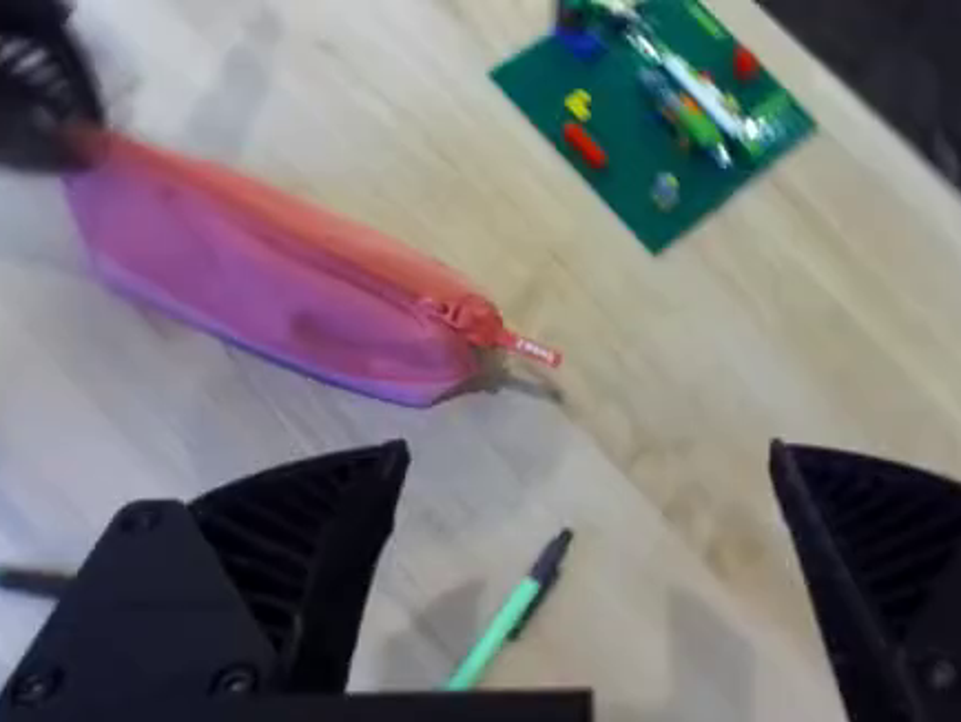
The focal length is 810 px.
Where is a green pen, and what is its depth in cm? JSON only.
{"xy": [521, 605], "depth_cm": 42.0}
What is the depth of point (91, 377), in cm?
42.7
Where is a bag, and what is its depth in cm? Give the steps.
Location: (291, 280)
Edges: (67, 188), (480, 360)
Size in the image = √((480 - 67)² + (360 - 188)²) = 447 px
Physical size ≈ 21.6 cm
Distance = focal length · physical size / size in the image = 810 · 21.6 / 447 = 39.1 cm
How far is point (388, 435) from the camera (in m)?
0.443
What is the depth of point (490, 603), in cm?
42.7
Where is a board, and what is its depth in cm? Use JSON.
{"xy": [545, 74], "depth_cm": 53.0}
